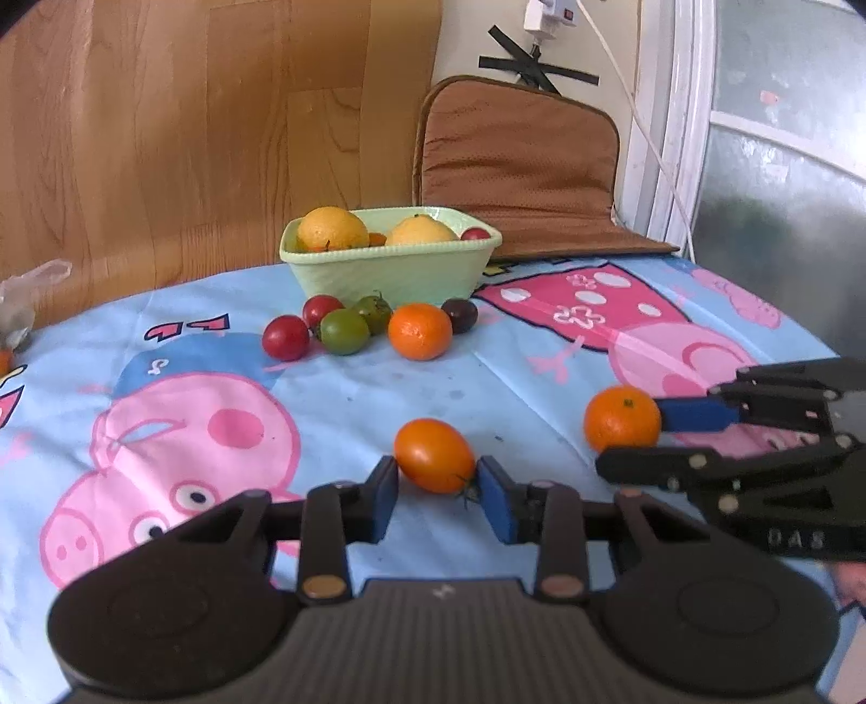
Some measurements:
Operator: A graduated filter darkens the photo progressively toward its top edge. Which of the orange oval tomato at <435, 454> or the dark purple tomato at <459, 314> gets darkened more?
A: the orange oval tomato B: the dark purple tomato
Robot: B
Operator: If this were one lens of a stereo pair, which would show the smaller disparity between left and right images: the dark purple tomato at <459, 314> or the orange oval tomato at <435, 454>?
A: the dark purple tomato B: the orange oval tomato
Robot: A
